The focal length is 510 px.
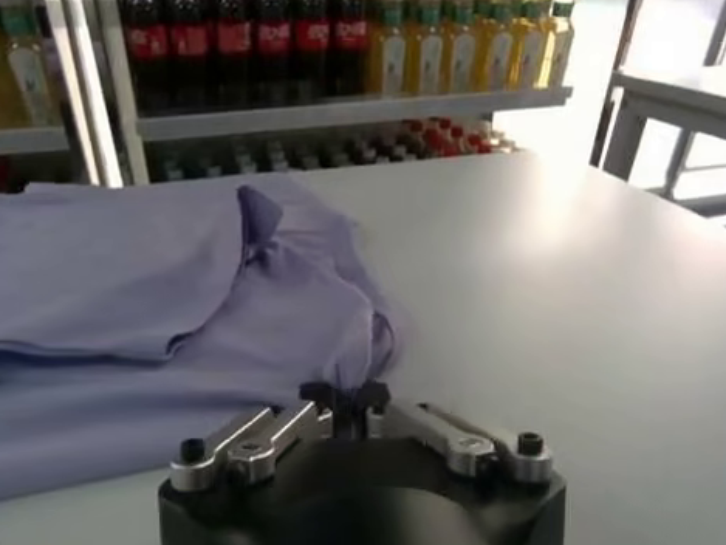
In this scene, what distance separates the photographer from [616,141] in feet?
3.276

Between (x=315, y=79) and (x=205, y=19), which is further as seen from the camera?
(x=315, y=79)

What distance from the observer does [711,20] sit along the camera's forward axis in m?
1.940

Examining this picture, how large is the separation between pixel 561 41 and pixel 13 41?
0.984 metres

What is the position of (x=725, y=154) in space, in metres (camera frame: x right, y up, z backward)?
(1.582, 0.517, -2.341)

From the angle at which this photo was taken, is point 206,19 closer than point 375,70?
Yes

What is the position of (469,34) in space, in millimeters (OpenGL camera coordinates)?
(198, 445, -982)

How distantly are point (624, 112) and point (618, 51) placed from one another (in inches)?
4.76

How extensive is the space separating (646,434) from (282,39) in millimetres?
836

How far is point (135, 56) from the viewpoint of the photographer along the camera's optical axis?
2.674ft

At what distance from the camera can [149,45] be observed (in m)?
0.812

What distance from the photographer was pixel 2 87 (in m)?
0.767

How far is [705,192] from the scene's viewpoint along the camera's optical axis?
234.8 cm

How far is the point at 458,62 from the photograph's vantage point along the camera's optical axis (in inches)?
39.26

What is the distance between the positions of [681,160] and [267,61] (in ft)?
6.700

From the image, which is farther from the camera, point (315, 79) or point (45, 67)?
point (315, 79)

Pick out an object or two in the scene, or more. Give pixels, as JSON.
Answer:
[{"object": "rumpled cloth", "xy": [65, 288]}]

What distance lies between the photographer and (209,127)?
862mm
